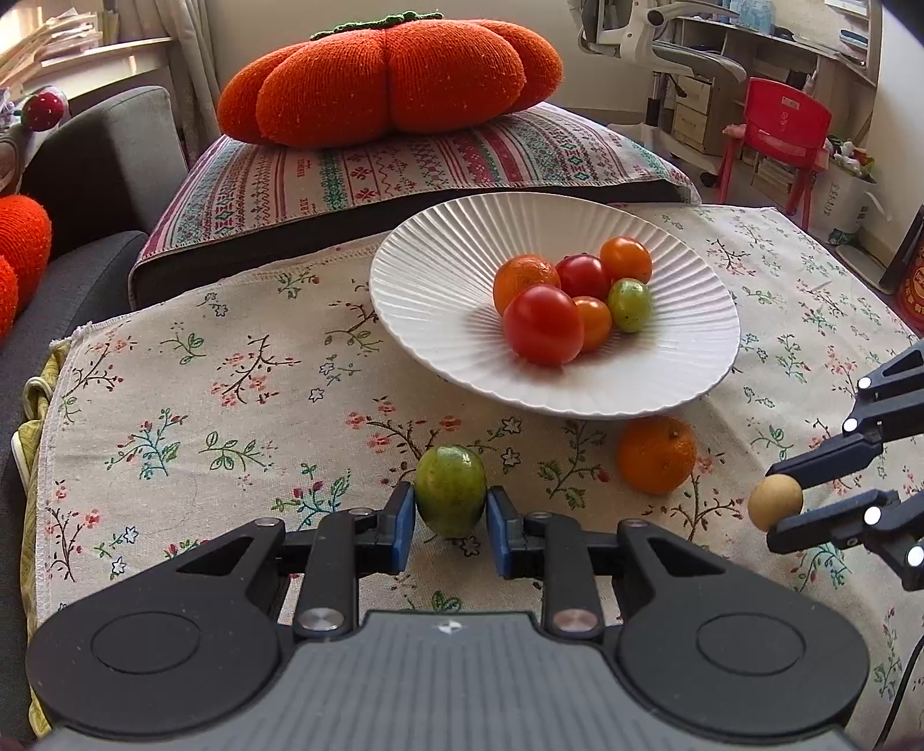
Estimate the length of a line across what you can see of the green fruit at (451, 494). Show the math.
True size ≈ 3.4 cm
Opposite edges: (451, 445), (451, 538)
Size in the image = 538 - 445 = 93 px
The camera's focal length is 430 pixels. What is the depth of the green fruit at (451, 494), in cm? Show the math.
Depth = focal length × true size / size in the image = 430 × 3.4 / 93 = 15.7 cm
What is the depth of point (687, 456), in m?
0.165
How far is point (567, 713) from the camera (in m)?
0.039
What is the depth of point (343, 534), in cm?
9.4
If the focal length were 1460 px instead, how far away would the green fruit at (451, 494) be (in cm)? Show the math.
Depth = focal length × true size / size in the image = 1460 × 3.4 / 93 = 53.4 cm
